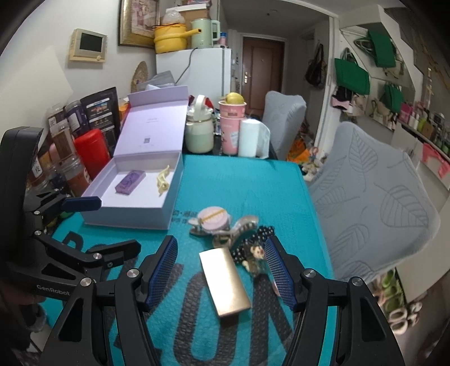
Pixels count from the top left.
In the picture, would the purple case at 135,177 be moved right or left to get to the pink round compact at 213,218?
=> right
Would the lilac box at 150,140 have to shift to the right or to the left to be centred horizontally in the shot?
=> right
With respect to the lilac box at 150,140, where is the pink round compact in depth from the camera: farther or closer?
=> closer
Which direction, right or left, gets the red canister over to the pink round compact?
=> right
